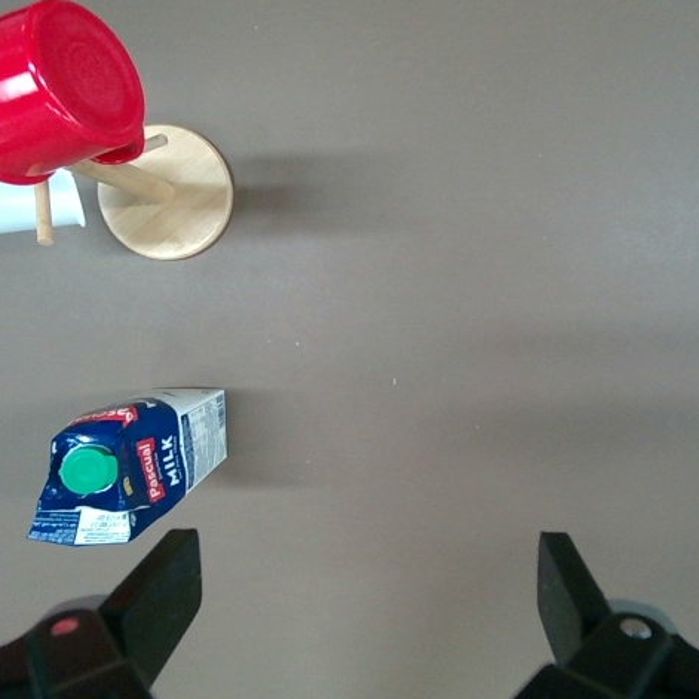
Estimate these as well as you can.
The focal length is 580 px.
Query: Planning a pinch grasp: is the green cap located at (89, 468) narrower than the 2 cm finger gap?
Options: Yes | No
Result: No
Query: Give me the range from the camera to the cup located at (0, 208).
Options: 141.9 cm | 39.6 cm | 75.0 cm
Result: 39.6 cm
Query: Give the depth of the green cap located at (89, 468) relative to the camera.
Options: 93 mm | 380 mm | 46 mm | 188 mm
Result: 380 mm
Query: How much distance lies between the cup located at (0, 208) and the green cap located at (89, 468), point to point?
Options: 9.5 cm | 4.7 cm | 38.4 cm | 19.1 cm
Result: 19.1 cm
